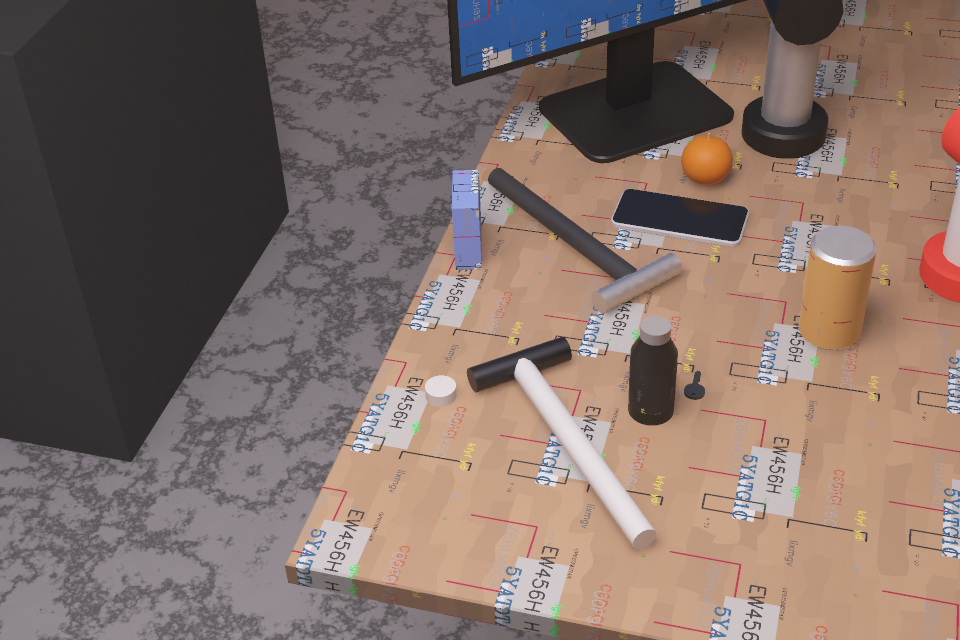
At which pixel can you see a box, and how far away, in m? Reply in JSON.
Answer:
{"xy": [466, 219], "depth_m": 1.570}

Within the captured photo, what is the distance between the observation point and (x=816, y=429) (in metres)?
1.402

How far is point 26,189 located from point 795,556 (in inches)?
58.20

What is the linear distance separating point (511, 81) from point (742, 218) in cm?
207.5

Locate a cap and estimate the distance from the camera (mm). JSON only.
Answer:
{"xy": [440, 391], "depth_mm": 1444}

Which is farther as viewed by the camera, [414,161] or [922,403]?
[414,161]

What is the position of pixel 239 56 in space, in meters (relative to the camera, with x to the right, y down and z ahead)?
(-0.492, -0.539, 2.861)

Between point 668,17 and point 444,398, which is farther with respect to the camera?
point 668,17

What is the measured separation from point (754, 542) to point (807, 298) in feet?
0.986

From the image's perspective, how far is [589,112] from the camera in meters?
1.843

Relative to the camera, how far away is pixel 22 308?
2454mm

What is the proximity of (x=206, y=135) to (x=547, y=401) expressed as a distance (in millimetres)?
1550

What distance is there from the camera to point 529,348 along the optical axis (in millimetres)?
1473

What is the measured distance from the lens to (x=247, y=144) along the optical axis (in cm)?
296.5

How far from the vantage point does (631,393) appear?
140.6 cm

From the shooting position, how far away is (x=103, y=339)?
2.482m

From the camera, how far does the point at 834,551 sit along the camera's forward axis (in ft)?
4.212

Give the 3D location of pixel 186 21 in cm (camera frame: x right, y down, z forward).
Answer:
(-54.8, -55.7, 261.1)

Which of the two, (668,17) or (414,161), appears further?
(414,161)
